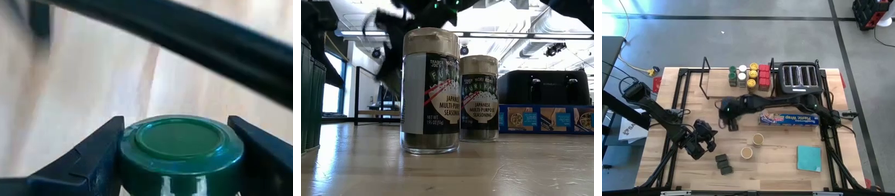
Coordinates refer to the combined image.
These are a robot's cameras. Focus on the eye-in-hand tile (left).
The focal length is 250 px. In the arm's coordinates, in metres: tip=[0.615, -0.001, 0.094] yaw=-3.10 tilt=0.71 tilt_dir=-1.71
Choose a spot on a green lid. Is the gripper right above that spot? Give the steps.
Green lid: at (133, 164)
Spot straight below the gripper: (177, 126)
Offset right in the picture ~ -0.021 m
Offset up in the picture ~ -0.016 m
Picture right, in the arm's axes = (cos(yaw), sin(yaw)) = (cos(-3.10), sin(-3.10)) = (-0.999, -0.042)
Picture up, in the arm's axes = (-sin(yaw), cos(yaw)) = (0.042, -0.999)
Move = offset right * picture right + offset up * picture up = -0.021 * (-0.999, -0.042) + (-0.016) * (0.042, -0.999) = (0.020, 0.017) m
Goal = tip + move = (0.615, -0.001) + (0.020, 0.017) = (0.635, 0.016) m
Distance to move = sqrt(0.020**2 + 0.017**2) = 0.026 m
Lined up (within 0.02 m)? 0.026 >= 0.02, so no
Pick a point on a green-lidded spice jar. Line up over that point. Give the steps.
Green-lidded spice jar: at (181, 164)
Spot straight below the gripper: (177, 126)
Offset right in the picture ~ -0.008 m
Offset up in the picture ~ -0.017 m
Picture right, in the arm's axes = (cos(yaw), sin(yaw)) = (cos(-3.10), sin(-3.10)) = (-0.999, -0.042)
Picture up, in the arm's axes = (-sin(yaw), cos(yaw)) = (0.042, -0.999)
Move = offset right * picture right + offset up * picture up = -0.008 * (-0.999, -0.042) + (-0.017) * (0.042, -0.999) = (0.007, 0.017) m
Goal = tip + move = (0.615, -0.001) + (0.007, 0.017) = (0.622, 0.016) m
Distance to move = sqrt(0.007**2 + 0.017**2) = 0.018 m
Lined up before moving (within 0.02 m)? 0.018 < 0.02, so yes
